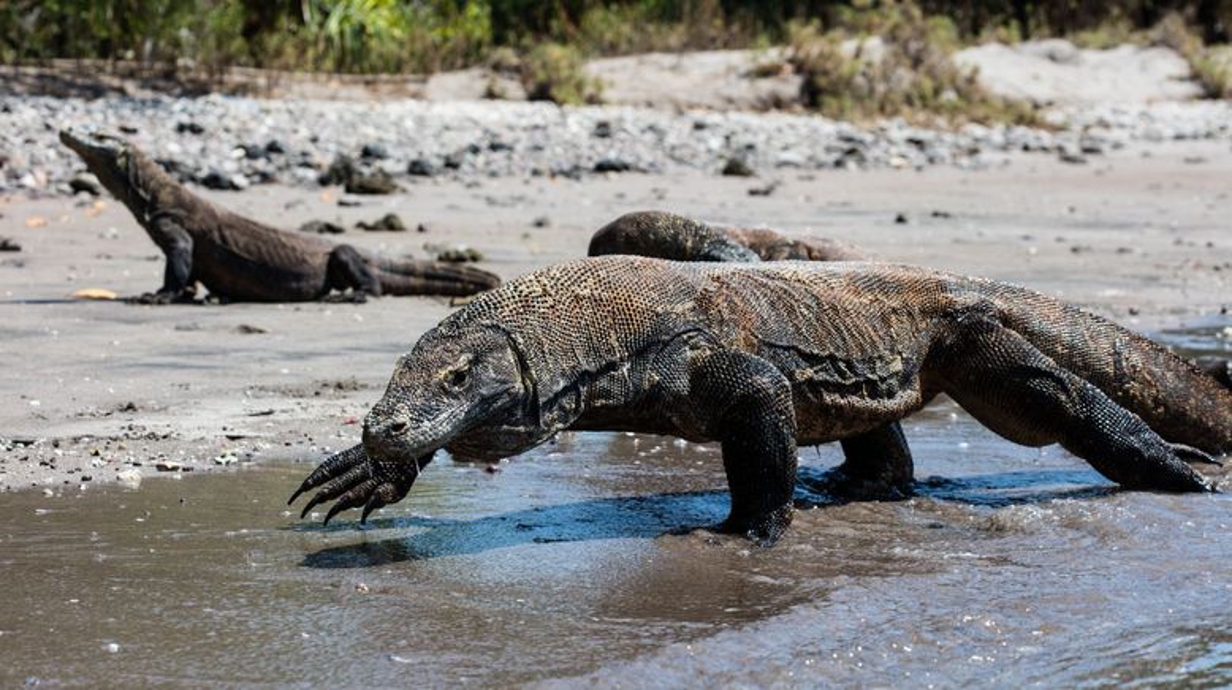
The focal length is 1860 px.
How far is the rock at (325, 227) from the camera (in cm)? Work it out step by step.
Edge pixels: (301, 224), (346, 230)
True size ≈ 37.0 cm
Size in pixels = √((346 - 301)² + (230 - 224)²) = 45 px
Distance = focal length × true size / size in pixels = 1860 × 37.0 / 45 = 1529.3 cm
